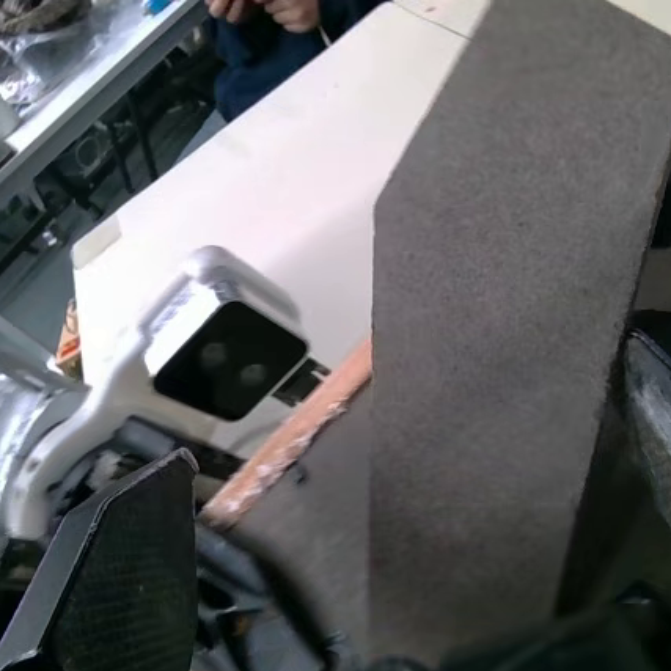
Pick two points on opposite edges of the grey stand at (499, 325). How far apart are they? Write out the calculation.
Real size ≈ 3.6 cm
Edges: (372, 293), (616, 356)
Size in pixels = √((616 − 372)² + (356 − 293)²) = 252 px
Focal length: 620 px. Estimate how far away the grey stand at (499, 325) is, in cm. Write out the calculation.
Distance = focal length × real size ÷ size in pixels = 620 × 3.6 ÷ 252 = 8.9 cm
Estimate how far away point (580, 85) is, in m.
0.084
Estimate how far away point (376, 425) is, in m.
0.102
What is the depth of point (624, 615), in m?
0.048
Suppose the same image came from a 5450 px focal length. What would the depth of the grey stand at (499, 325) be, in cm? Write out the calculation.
Distance = focal length × real size ÷ size in pixels = 5450 × 3.6 ÷ 252 = 77.9 cm
